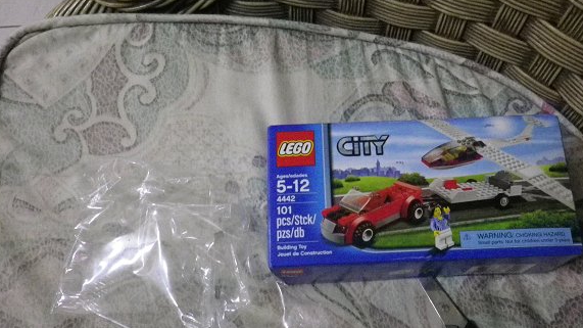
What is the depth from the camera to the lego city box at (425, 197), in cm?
50.4
